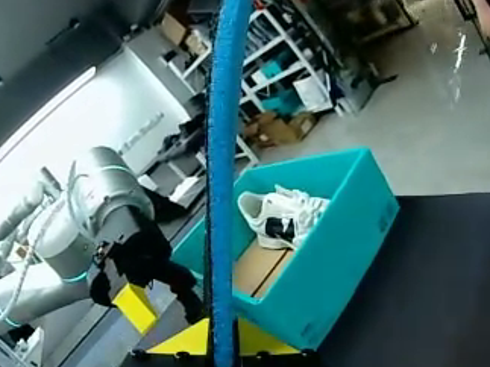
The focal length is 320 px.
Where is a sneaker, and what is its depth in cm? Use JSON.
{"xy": [284, 216], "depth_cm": 58.6}
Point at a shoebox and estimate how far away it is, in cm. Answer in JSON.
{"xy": [298, 304], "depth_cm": 38.9}
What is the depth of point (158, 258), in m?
0.355
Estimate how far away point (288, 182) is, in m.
0.665
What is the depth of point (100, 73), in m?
4.270
